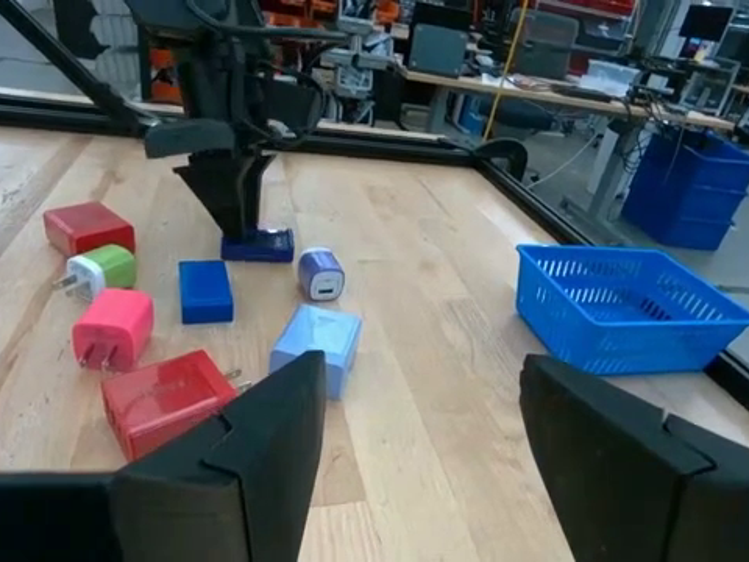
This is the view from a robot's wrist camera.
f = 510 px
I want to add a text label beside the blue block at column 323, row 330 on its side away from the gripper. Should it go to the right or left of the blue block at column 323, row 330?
Left.

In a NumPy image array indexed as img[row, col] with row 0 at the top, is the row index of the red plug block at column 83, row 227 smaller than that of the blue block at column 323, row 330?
Yes.

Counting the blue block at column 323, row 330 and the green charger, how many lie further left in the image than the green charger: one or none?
None.

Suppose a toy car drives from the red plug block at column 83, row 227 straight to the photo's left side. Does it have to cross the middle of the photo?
No.

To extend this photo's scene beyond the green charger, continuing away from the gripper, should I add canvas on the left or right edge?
Left.

